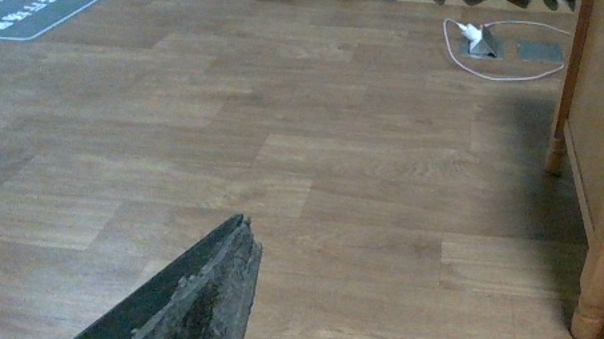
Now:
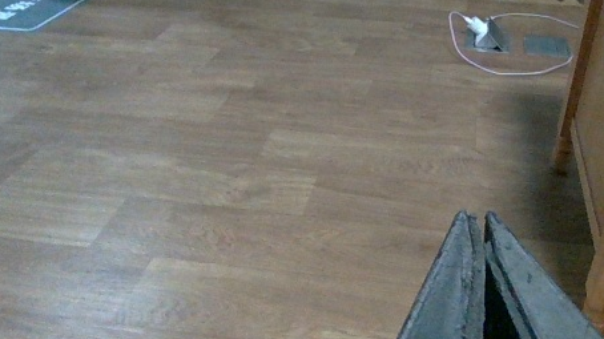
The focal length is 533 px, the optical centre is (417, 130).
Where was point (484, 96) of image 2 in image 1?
[479, 101]
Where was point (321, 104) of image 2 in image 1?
[317, 109]
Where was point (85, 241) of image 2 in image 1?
[82, 244]
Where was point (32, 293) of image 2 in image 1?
[28, 295]
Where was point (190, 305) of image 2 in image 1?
hidden
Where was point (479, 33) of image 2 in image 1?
[473, 40]
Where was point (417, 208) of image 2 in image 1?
[412, 209]
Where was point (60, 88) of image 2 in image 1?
[57, 95]
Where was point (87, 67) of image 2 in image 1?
[83, 74]
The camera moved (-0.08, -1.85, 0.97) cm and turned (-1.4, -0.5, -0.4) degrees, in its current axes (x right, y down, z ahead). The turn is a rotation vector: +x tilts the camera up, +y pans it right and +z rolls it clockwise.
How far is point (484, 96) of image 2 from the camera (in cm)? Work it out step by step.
Same point in image 1: (479, 101)
Lens distortion: small
With the camera's turn undone = (479, 101) rotated by (1.4, 0.5, 0.4) degrees = (484, 88)
Shift in y = 88 - 96 = -8 px, too small to triangulate
Depth by eye: about 123.7 cm
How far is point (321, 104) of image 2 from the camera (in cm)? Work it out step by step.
Same point in image 1: (317, 109)
Lens distortion: small
With the camera's turn undone = (317, 109) rotated by (1.4, 0.5, 0.4) degrees = (322, 95)
Shift in y = 95 - 104 = -9 px, too small to triangulate
Depth by eye: about 118.5 cm
